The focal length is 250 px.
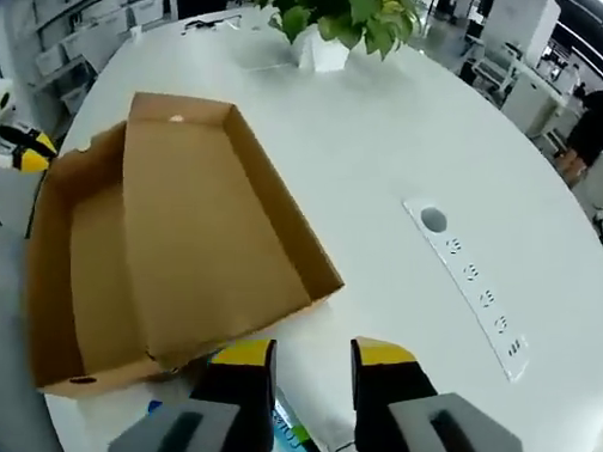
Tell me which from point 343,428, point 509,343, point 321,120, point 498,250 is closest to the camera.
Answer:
point 343,428

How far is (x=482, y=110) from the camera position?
52.3 centimetres

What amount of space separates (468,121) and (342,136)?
0.360 meters

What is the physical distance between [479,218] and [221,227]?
352 millimetres

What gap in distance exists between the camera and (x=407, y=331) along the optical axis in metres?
0.226

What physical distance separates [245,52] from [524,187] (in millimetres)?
780

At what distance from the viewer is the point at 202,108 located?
31.0 cm

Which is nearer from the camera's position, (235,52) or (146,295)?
(146,295)

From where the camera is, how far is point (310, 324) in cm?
22.9

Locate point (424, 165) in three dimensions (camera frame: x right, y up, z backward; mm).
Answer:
(194, 97, -359)

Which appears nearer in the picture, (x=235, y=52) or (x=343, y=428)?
(x=343, y=428)

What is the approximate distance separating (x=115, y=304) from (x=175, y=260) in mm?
129

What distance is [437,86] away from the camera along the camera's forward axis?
55.3 centimetres

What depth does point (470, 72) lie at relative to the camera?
211.8 centimetres

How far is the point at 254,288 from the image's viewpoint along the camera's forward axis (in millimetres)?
209

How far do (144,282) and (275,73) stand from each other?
20.50 inches

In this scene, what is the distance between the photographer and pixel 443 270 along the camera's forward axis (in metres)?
0.264

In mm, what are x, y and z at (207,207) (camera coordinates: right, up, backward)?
(-94, 19, -240)

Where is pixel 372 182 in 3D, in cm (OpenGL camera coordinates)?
(9.6, 6.0, -32.9)

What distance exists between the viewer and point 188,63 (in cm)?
54.4

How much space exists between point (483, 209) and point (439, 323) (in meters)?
0.211

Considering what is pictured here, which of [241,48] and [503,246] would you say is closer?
[503,246]

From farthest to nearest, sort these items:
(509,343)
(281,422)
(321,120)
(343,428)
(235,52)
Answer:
(235,52) → (321,120) → (509,343) → (343,428) → (281,422)
